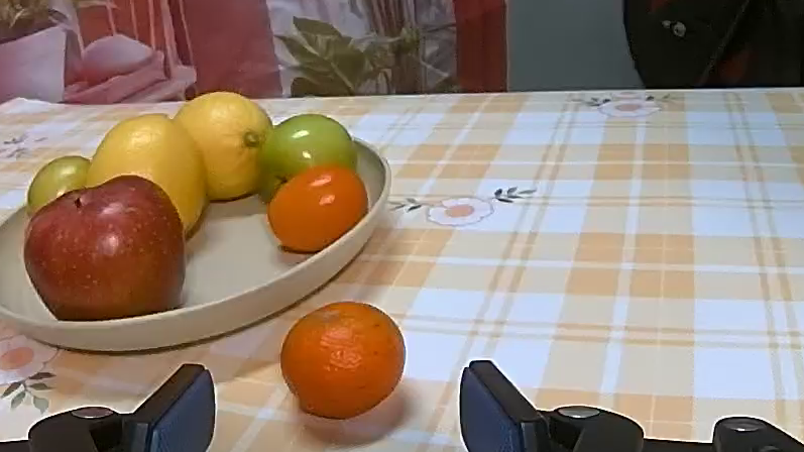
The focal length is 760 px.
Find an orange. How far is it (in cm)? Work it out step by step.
Pixel: (346, 349)
Edge pixels: (288, 386), (399, 331)
Apparent size = sqrt((399 - 288)^2 + (386 - 331)^2) = 124 px
Real size: about 3.7 cm
Depth = focal length * real size / apparent size = 760 * 3.7 / 124 = 22.7 cm
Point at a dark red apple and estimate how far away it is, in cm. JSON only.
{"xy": [105, 253], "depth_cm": 25.2}
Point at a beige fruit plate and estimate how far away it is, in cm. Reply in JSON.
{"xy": [222, 267], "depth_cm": 32.8}
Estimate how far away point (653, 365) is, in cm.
22.2
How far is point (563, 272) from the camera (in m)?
0.284
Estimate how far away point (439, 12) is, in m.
1.051
